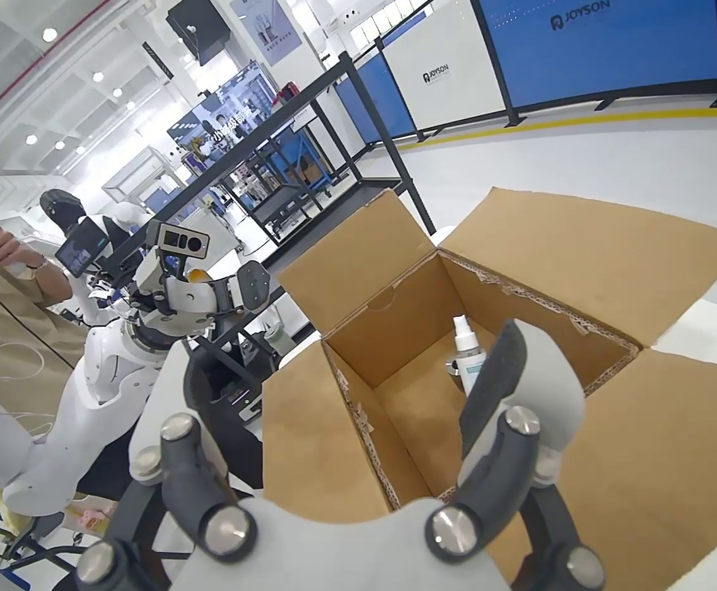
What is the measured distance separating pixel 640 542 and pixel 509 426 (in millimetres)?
153

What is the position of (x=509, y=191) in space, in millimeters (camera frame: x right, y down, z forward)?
(216, -145, 435)

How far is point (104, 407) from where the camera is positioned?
37.0 centimetres

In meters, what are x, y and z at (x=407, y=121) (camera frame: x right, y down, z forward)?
(0.586, -2.094, 3.723)

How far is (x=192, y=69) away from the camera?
379.6 centimetres

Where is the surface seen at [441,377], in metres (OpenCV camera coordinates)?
(0.130, 0.136, 0.482)

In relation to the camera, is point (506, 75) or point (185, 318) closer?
point (185, 318)

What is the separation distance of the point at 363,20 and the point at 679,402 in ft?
18.328

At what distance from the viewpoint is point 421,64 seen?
3.074 meters

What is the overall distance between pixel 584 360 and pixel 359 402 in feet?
0.826

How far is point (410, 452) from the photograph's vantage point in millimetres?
419

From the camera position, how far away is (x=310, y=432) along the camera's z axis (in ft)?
1.104

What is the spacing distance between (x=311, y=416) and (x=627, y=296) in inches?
13.21

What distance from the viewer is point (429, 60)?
2973mm

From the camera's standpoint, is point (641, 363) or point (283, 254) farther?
point (283, 254)

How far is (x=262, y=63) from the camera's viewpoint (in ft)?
11.060

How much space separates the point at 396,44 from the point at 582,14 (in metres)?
1.886

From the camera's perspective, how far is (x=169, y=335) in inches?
13.61

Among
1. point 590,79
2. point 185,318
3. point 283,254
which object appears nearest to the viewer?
point 185,318

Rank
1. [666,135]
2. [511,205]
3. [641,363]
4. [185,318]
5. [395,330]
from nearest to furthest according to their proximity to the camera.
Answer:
[641,363], [185,318], [511,205], [395,330], [666,135]

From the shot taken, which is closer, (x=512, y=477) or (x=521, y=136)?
(x=512, y=477)

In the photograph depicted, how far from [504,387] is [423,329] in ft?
1.479

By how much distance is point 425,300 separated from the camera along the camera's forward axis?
0.505m
